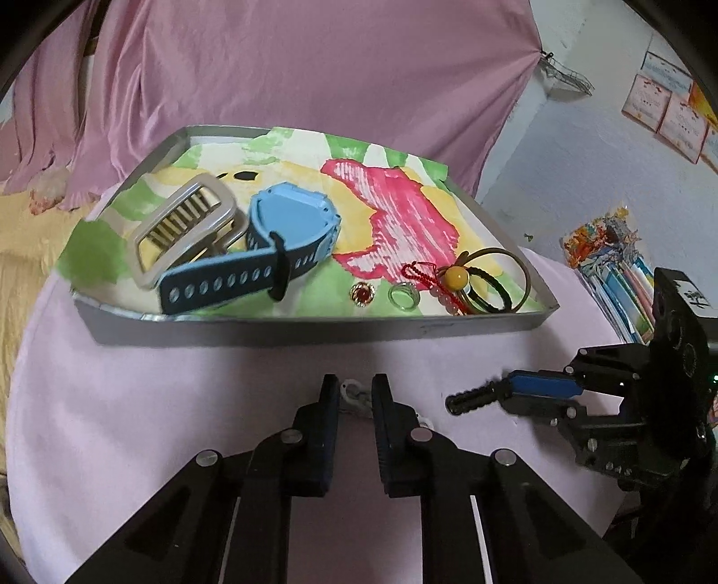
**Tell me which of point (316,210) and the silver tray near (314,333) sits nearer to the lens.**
silver tray near (314,333)

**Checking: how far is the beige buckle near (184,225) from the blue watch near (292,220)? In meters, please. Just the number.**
0.061

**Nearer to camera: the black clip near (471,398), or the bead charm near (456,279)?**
black clip

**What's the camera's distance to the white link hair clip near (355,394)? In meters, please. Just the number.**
0.128

